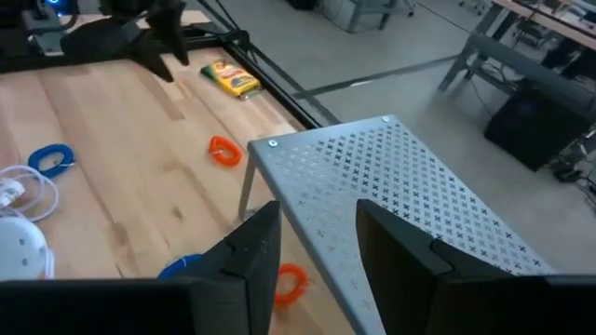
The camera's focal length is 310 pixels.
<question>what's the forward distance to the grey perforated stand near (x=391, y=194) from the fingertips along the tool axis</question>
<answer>about 18.6 cm</answer>
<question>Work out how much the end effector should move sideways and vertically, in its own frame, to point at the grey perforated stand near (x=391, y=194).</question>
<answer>8.6 cm right, then 8.2 cm down</answer>
